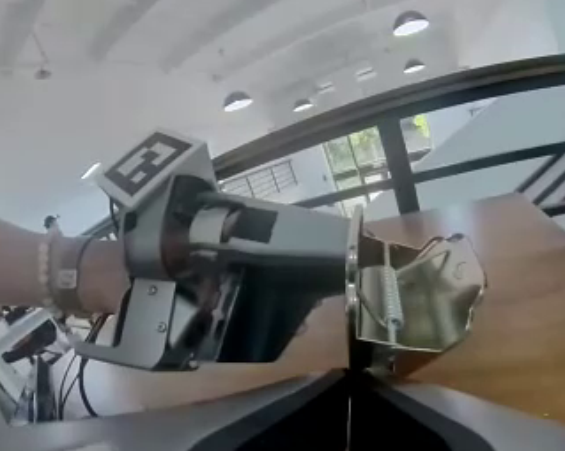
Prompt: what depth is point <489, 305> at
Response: Roughly 8.1 inches.

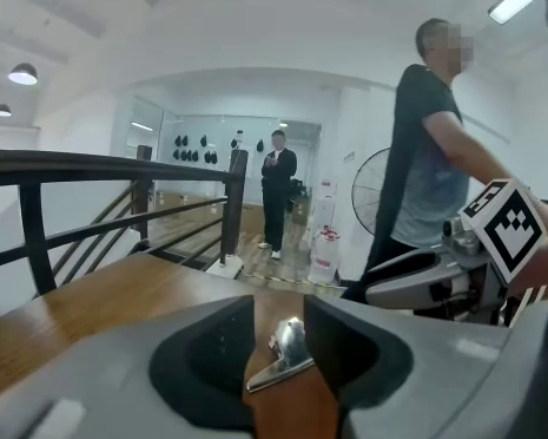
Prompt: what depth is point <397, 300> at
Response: Roughly 5.8 inches.

